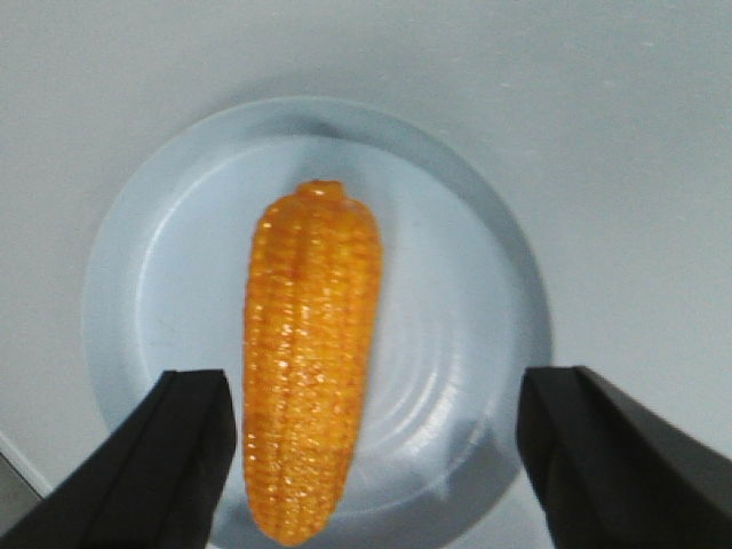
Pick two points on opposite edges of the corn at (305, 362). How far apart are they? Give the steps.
True size ≈ 4.3 cm
Edge pixels: (243, 355), (368, 370)
Size in the image = √((368 − 243)² + (370 − 355)²) = 126 px
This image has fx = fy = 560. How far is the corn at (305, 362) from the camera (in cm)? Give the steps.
Distance = focal length × true size ÷ size in the image = 560 × 4.3 ÷ 126 = 19.1 cm
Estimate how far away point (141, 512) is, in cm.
7.2
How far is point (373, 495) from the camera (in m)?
0.23
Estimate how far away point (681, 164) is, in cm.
19.0
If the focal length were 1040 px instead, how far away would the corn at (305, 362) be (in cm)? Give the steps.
Distance = focal length × true size ÷ size in the image = 1040 × 4.3 ÷ 126 = 35.5 cm
